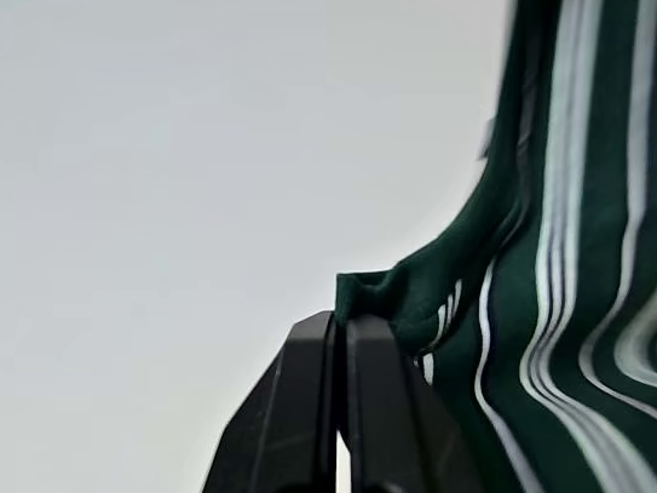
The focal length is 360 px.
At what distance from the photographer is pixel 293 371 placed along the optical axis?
0.221 feet

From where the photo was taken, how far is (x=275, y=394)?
2.48 inches

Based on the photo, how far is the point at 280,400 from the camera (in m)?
0.062

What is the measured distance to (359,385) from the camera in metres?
0.063

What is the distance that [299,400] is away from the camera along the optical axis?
0.061 meters
